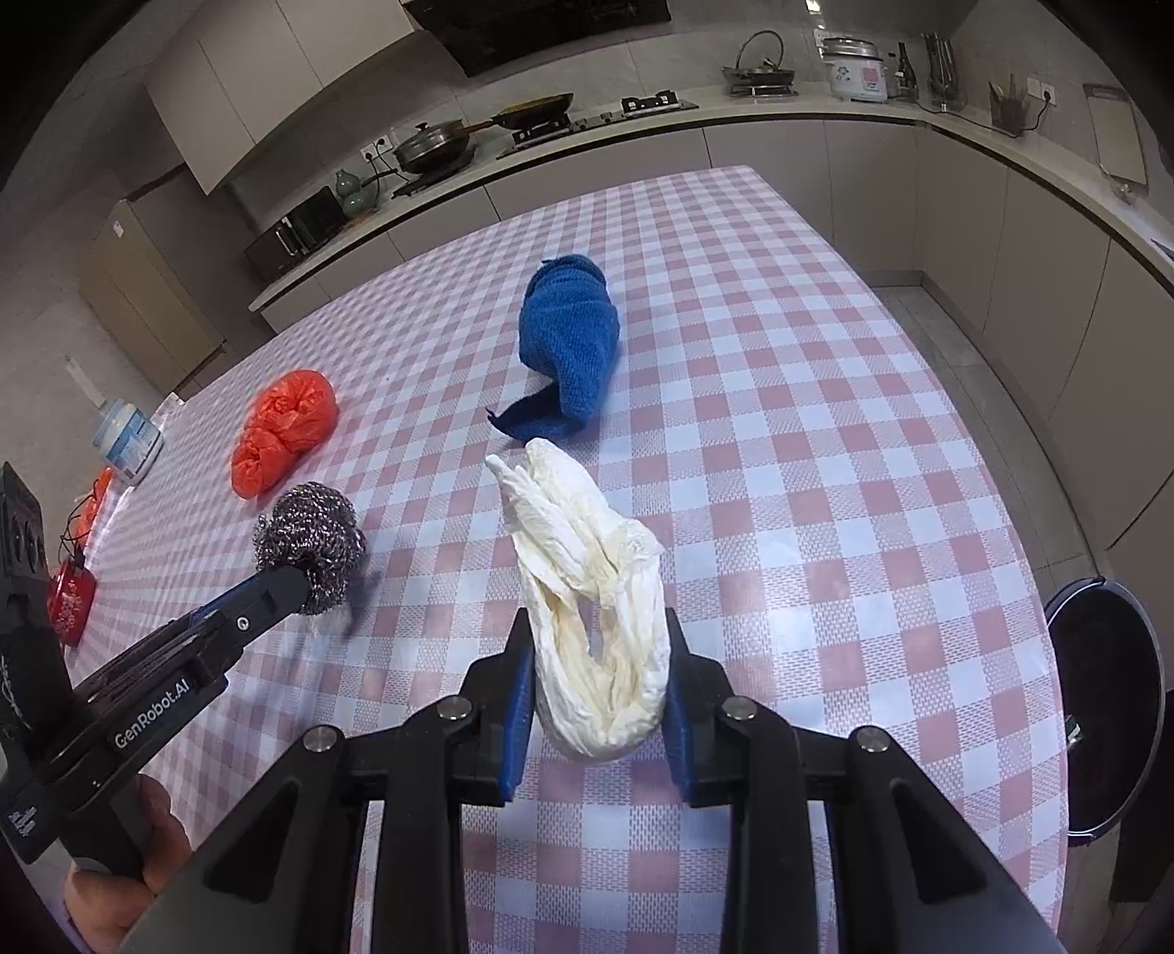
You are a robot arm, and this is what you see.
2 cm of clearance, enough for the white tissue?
no
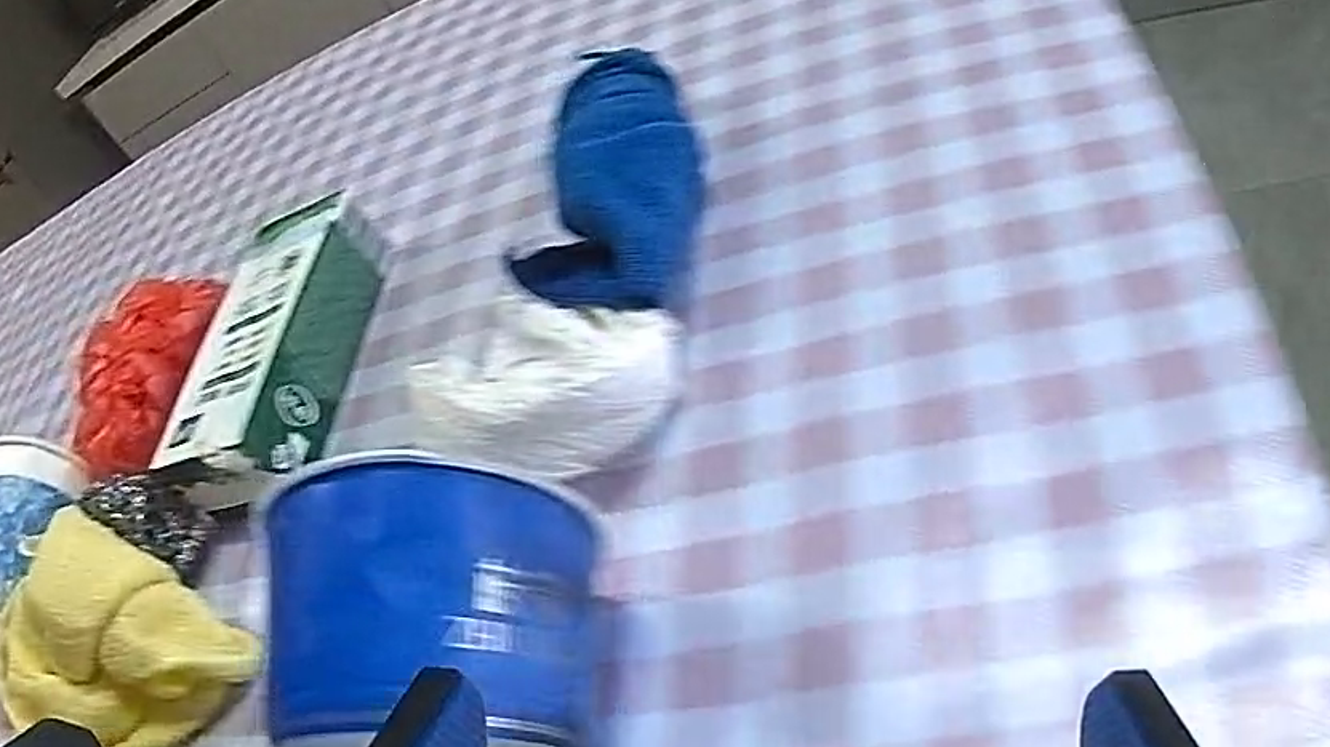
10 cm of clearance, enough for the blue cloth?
yes
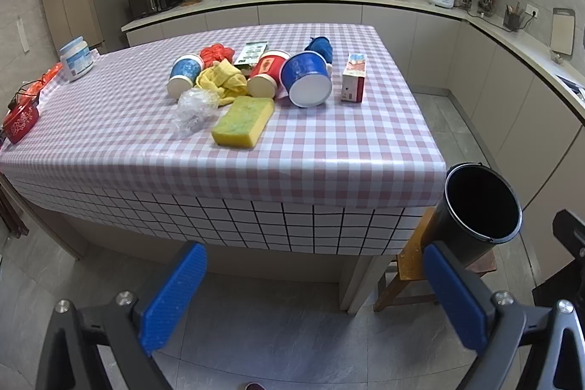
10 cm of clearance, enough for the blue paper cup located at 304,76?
yes
